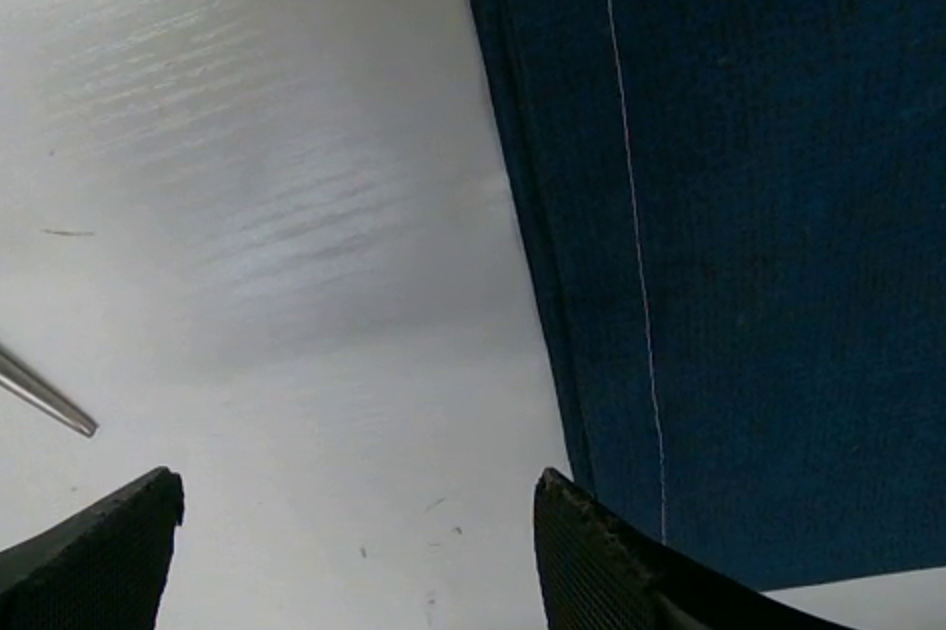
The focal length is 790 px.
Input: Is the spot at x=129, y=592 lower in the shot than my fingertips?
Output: yes
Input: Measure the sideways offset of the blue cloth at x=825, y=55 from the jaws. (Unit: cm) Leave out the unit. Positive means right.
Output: 9.1
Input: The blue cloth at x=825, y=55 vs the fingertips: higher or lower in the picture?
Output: higher
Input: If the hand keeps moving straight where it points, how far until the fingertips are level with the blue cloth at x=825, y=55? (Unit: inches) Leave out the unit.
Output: 2.5
